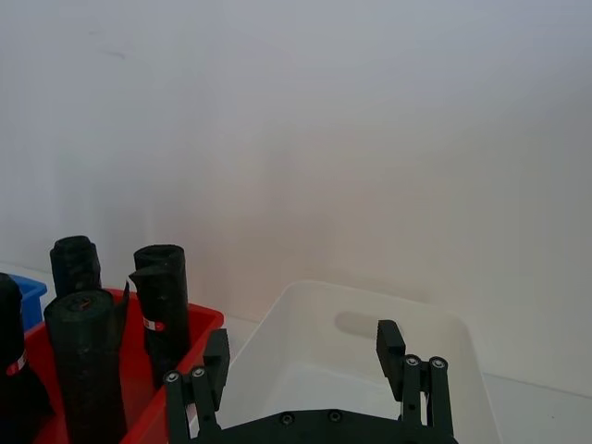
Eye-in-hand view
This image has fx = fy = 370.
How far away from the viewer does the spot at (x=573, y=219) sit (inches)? 14.8 inches.
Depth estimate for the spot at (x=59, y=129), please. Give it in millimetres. 517 millimetres.
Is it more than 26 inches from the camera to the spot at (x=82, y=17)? No.
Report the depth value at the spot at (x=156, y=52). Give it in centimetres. 44.7 centimetres.
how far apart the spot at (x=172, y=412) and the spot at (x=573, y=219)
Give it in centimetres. 42.3 centimetres.
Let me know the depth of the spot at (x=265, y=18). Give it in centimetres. 40.2 centimetres.
